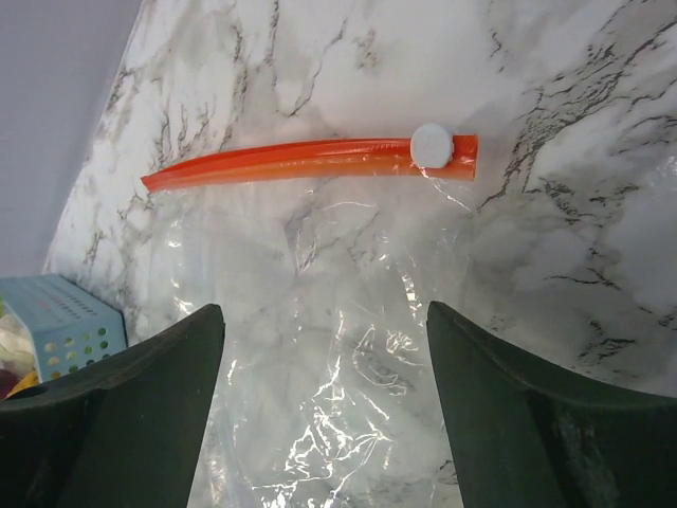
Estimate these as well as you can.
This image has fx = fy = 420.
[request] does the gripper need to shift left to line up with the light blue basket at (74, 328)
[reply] Yep
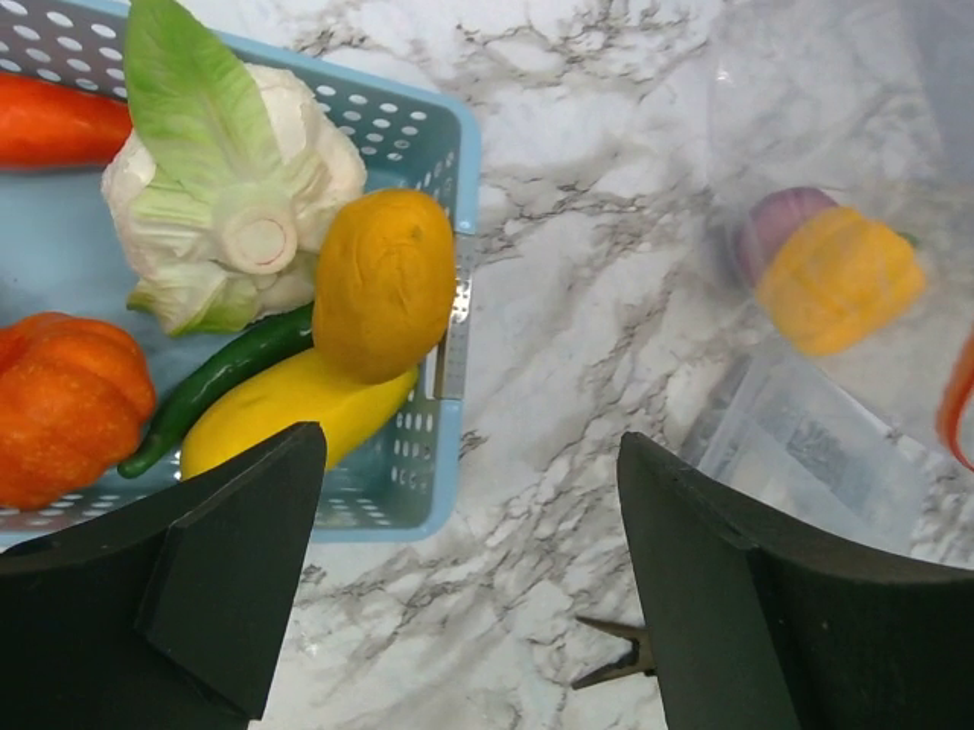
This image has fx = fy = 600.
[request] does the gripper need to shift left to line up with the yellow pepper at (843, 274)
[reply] Nope
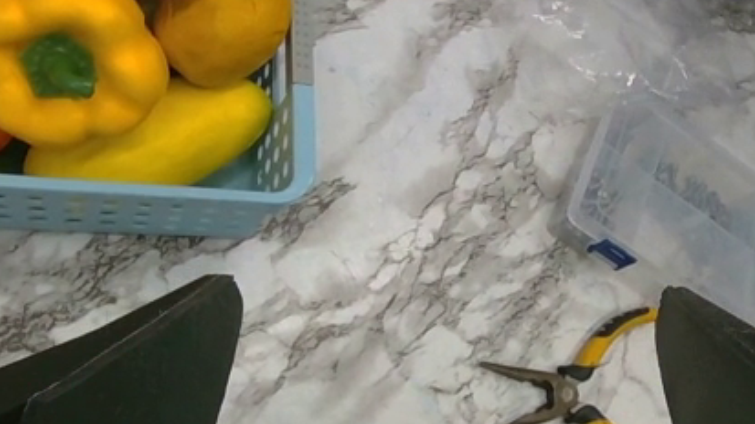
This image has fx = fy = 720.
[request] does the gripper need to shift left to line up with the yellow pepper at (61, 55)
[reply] Yep
